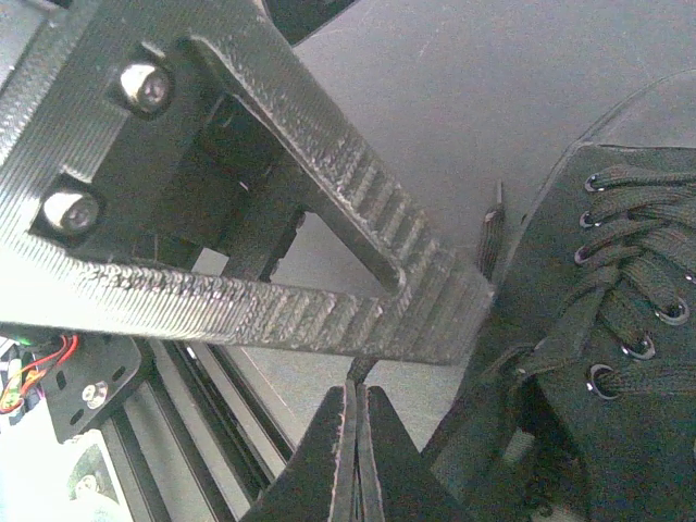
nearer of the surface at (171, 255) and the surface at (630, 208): the surface at (171, 255)
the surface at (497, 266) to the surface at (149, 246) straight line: 16 cm
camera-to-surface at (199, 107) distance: 7 cm
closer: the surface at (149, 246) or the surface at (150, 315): the surface at (150, 315)
